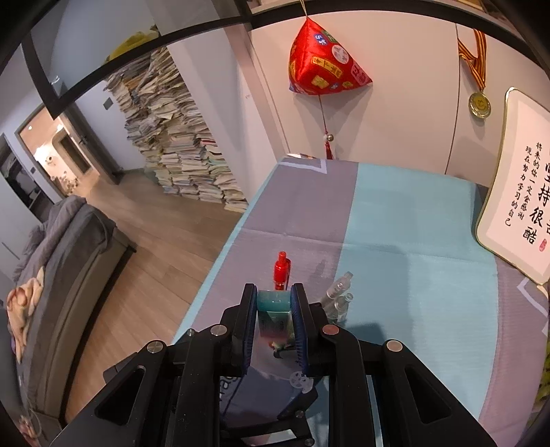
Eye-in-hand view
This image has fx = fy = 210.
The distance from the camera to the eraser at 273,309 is 10.9 centimetres.
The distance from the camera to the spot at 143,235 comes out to 136.2 centimetres.
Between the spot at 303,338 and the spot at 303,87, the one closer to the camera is the spot at 303,338.
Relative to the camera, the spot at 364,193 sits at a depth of 32.2 centimetres.
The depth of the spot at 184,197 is 145.0 centimetres.
